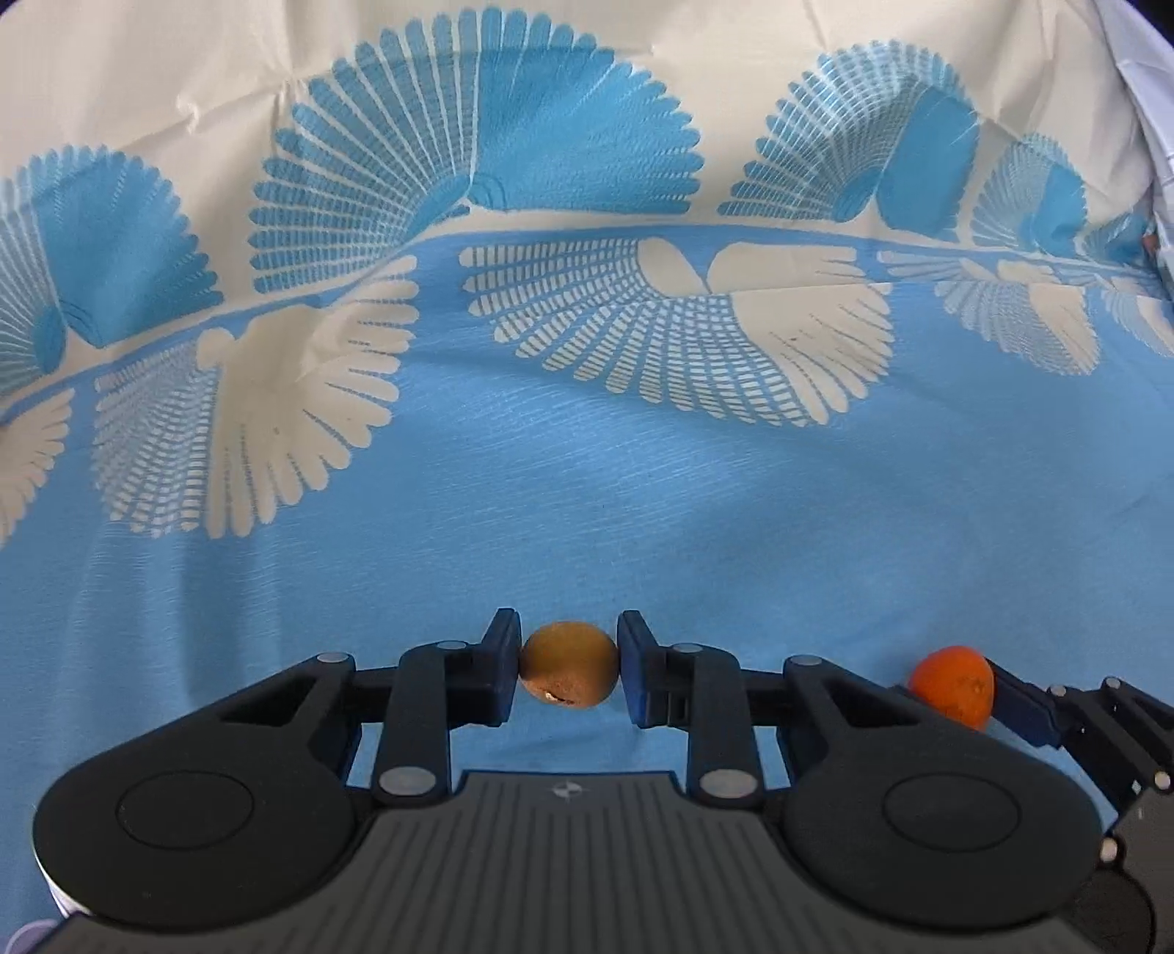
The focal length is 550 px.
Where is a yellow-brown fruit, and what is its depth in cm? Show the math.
Pixel: (569, 664)
Edges: (569, 621), (569, 707)
Apparent size = 707 − 621 = 86 px
Real size ≈ 2.2 cm
Distance = focal length × real size / apparent size = 550 × 2.2 / 86 = 14.1 cm
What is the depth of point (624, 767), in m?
0.165
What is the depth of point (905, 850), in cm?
4.2
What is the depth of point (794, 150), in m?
0.249
